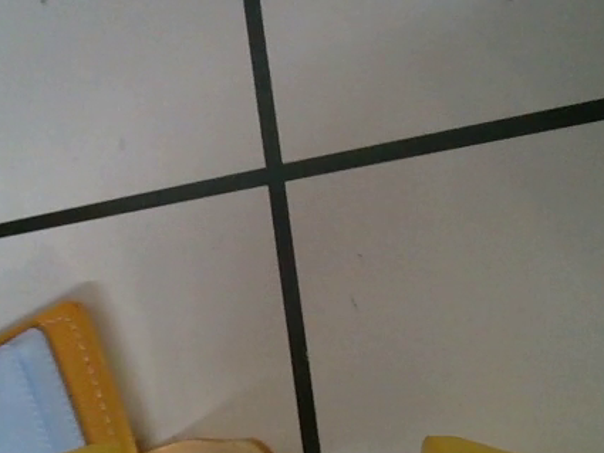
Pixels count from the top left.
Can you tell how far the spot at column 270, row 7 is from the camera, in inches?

Estimated at 5.0 in.

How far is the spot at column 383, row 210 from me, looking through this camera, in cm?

About 11.7 cm from the camera.

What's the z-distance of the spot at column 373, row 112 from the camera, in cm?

About 11.8 cm.

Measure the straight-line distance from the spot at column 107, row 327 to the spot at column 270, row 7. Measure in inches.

Just about 3.3 in.

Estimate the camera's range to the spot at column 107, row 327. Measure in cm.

I'd say 13.2 cm.

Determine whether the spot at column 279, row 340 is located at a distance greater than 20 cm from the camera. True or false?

false

